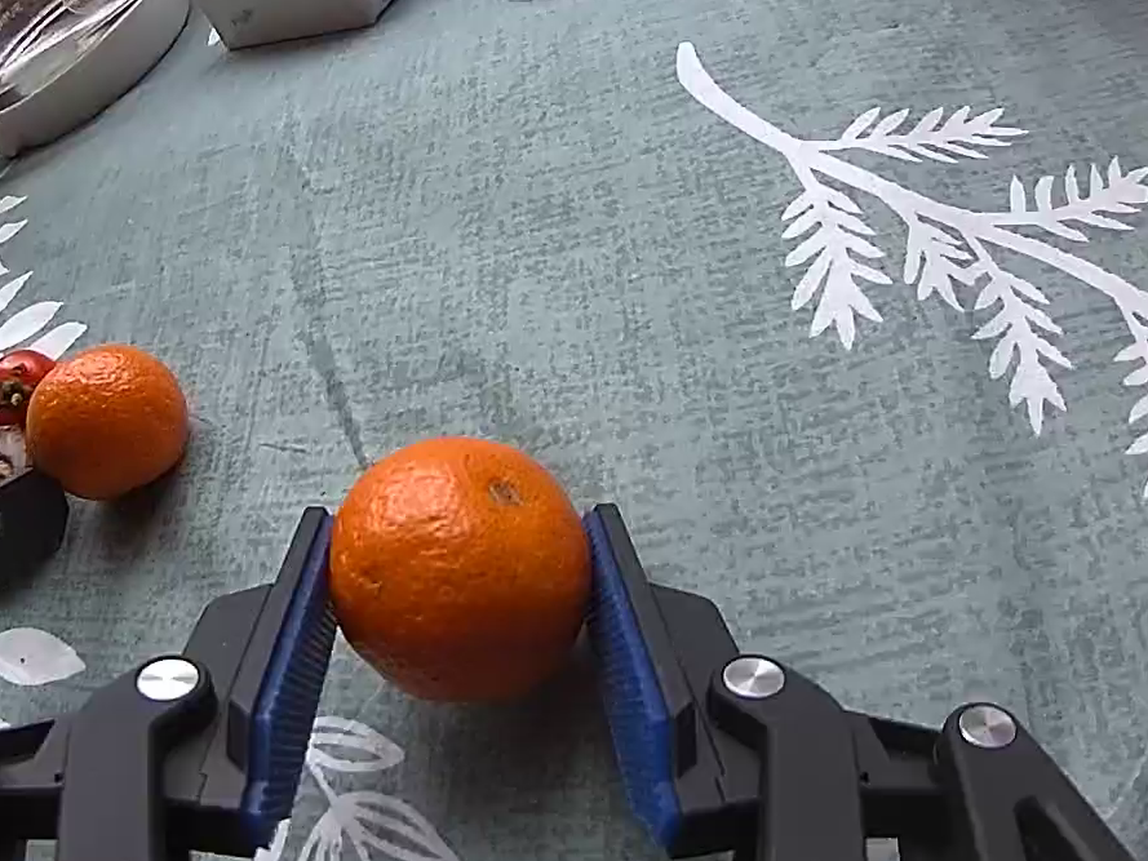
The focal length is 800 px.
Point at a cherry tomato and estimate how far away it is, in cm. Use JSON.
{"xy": [4, 390], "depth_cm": 19.8}
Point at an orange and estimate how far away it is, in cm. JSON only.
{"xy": [456, 542], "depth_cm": 9.8}
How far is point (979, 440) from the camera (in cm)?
11.3
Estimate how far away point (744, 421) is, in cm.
13.6
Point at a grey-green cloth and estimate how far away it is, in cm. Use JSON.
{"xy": [1016, 315], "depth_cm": 12.4}
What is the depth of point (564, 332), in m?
0.164
